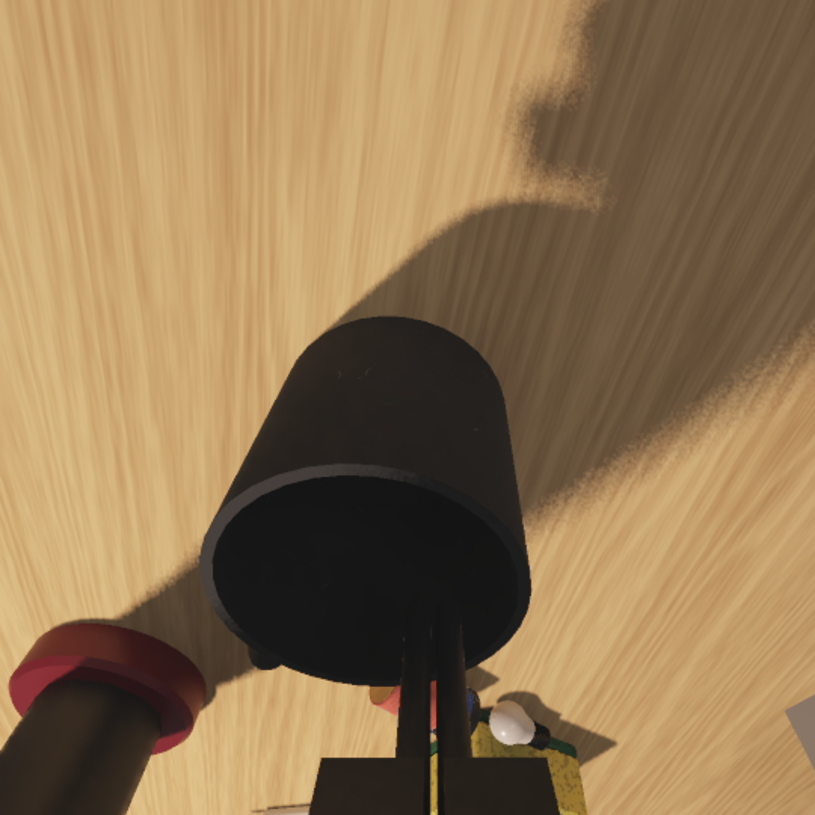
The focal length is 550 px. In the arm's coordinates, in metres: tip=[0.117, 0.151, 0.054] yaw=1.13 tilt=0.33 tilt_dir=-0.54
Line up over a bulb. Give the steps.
Bulb: pixel (516, 726)
Going straight down, the gripper lands at: (439, 443)
Error right in the picture ~ 0.041 m
Error up in the picture ~ -0.166 m
Picture right, in the arm's axes = (cos(yaw), sin(yaw)) = (cos(1.13), sin(1.13)) = (0.427, 0.904)
Picture up, in the arm's axes = (-sin(yaw), cos(yaw)) = (-0.904, 0.427)
Move = error right * picture right + error up * picture up = 0.041 * (0.427, 0.904) + (-0.166) * (-0.904, 0.427) = (0.168, -0.034) m
New position = tip + move = (0.117, 0.151) + (0.168, -0.034) = (0.285, 0.117) m
Length of the move = sqrt(0.168**2 + (-0.034)**2) = 0.171 m
Lined up before moving (within 0.02 m)? 0.171 >= 0.02, so no
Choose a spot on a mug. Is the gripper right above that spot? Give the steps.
Mug: pixel (365, 536)
Going straight down, the gripper lands at: (439, 443)
Error right in the picture ~ -0.026 m
Error up in the picture ~ -0.028 m
Picture right, in the arm's axes = (cos(yaw), sin(yaw)) = (cos(1.13), sin(1.13)) = (0.427, 0.904)
Picture up, in the arm's axes = (-sin(yaw), cos(yaw)) = (-0.904, 0.427)
Move = error right * picture right + error up * picture up = -0.026 * (0.427, 0.904) + (-0.028) * (-0.904, 0.427) = (0.014, -0.035) m
New position = tip + move = (0.117, 0.151) + (0.014, -0.035) = (0.131, 0.116) m
Length of the move = sqrt(0.014**2 + (-0.035)**2) = 0.038 m
Lined up (within 0.02 m)? 0.038 >= 0.02, so no
